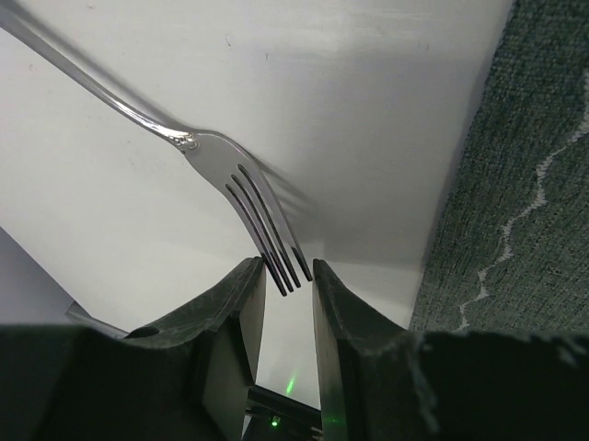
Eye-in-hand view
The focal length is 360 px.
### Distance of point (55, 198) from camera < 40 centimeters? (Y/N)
Y

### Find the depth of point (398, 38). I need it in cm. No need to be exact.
8 centimeters

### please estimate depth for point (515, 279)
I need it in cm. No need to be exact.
12 centimeters

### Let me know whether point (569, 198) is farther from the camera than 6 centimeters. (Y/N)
Y

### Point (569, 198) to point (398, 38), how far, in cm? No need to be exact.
6 centimeters

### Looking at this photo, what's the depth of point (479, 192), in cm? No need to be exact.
10 centimeters

